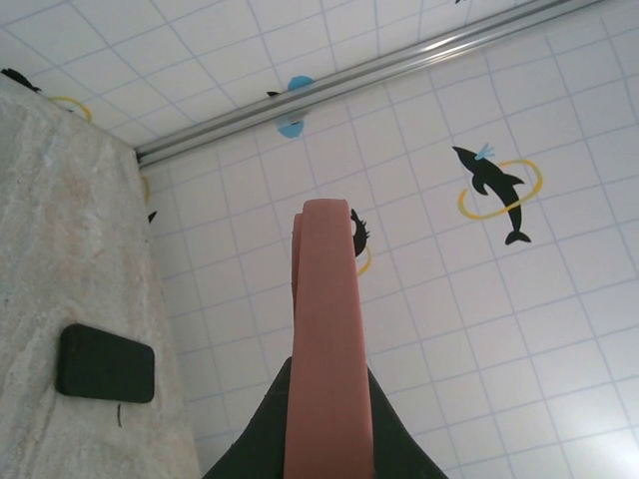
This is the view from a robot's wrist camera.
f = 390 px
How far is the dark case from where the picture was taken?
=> 44.2 centimeters
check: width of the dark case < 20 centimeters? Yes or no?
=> yes
